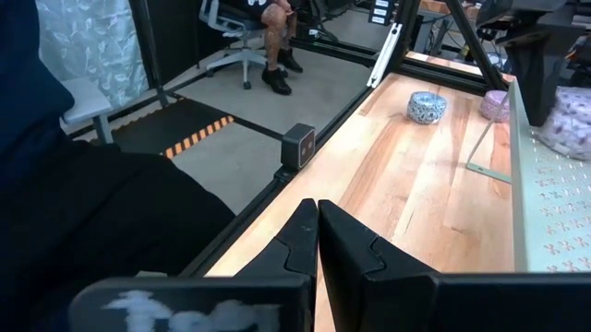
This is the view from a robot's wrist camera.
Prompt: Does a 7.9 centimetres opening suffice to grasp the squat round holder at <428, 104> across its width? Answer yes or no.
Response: Yes

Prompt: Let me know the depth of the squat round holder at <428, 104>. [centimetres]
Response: 50.7

